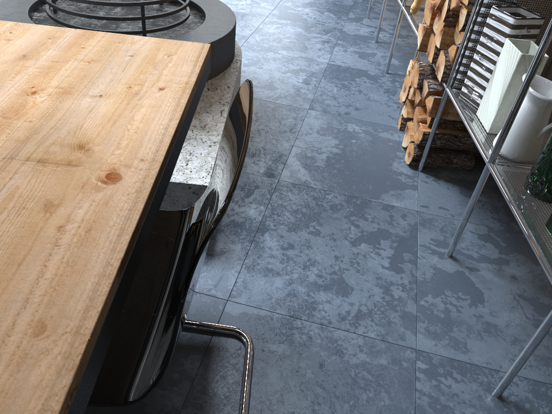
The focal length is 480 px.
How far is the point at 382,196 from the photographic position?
6.72 ft

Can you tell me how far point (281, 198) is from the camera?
197 cm

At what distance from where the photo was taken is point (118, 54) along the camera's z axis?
3.83 feet

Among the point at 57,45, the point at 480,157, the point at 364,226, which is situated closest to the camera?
the point at 57,45

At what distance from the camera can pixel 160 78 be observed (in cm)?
109

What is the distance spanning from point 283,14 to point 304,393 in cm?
327

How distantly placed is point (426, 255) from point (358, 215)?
31 cm

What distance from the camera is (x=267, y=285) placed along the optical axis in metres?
1.59

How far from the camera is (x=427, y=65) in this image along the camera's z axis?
7.28 feet

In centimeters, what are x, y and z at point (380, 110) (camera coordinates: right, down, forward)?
(59, -54, 269)

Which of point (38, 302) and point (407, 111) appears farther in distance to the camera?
point (407, 111)

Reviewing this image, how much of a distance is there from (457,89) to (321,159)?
652 millimetres

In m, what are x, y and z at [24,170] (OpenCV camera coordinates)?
(-0.41, -0.06, 0.78)

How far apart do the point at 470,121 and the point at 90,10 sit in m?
1.85

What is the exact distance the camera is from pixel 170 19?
2364mm

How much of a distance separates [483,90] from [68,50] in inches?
56.3

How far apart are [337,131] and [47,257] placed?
77.4 inches

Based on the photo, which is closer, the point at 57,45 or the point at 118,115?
the point at 118,115

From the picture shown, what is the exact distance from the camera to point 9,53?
1113 mm

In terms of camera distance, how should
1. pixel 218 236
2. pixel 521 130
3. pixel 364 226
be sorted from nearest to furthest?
1. pixel 521 130
2. pixel 218 236
3. pixel 364 226

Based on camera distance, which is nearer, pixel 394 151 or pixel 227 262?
pixel 227 262

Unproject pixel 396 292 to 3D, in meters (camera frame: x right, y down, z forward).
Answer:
(0.41, 0.29, 1.63)

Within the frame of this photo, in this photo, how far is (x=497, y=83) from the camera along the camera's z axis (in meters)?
1.65
